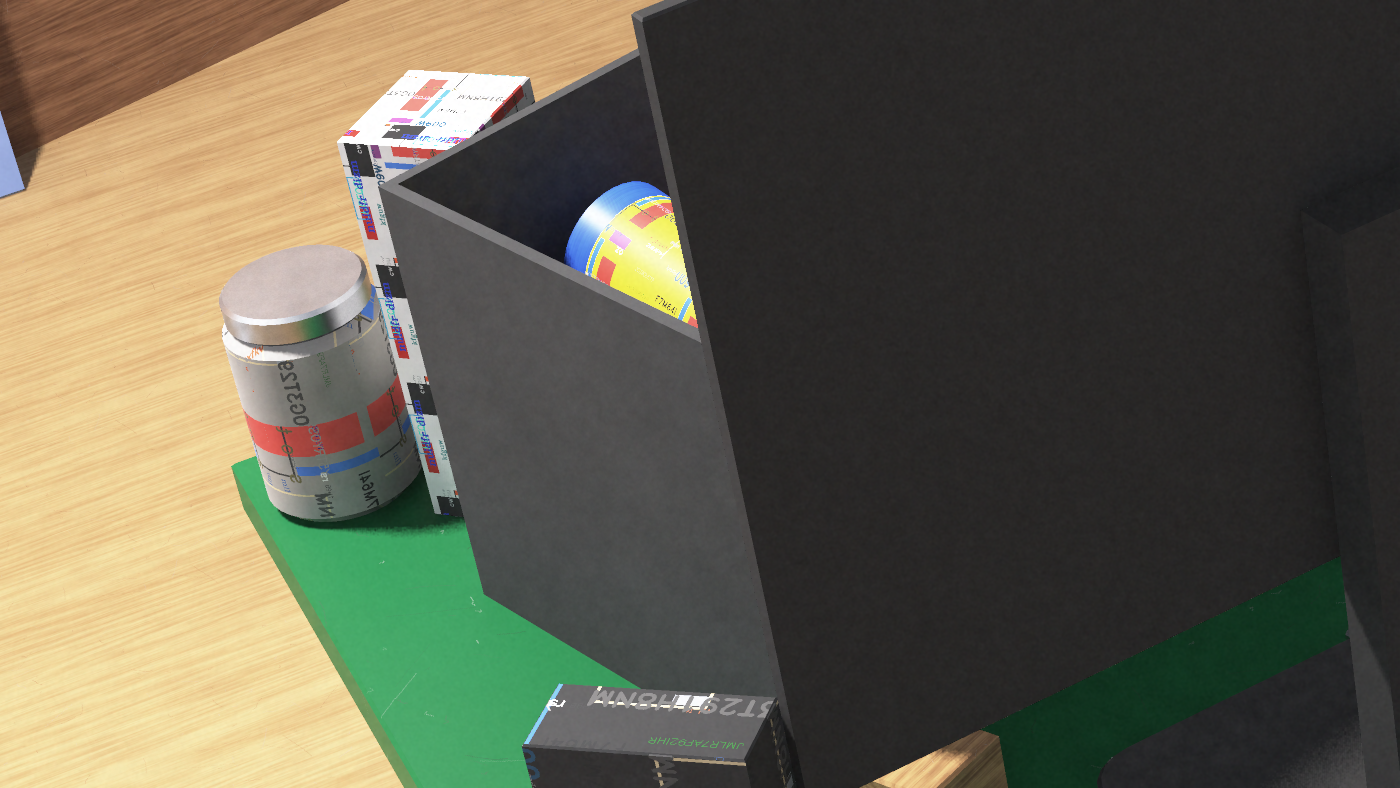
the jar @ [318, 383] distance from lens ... 1.80 meters
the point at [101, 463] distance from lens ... 3.51 meters
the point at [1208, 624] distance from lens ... 1.65 meters
